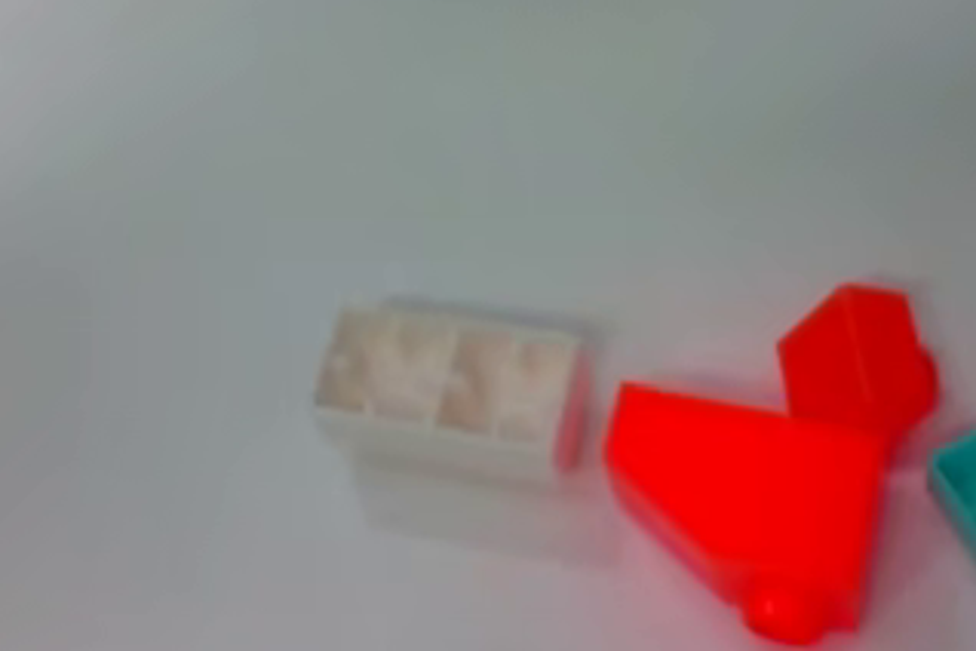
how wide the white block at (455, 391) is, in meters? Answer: 0.02 meters
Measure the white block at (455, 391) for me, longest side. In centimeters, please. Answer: 3 centimeters
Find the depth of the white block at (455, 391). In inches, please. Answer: 9 inches
